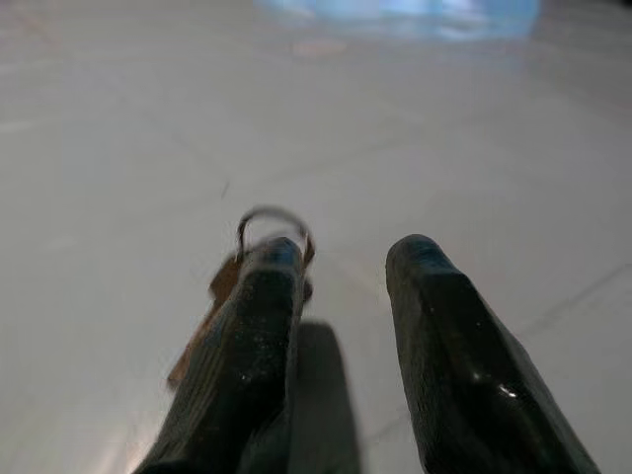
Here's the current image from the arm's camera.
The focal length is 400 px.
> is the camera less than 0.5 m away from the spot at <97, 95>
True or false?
True.
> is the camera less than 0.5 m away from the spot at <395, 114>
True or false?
True.
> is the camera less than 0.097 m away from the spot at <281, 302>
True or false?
True.
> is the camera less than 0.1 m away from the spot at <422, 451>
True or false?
True.
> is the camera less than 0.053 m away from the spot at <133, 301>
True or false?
False.
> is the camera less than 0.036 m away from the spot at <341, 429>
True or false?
False.
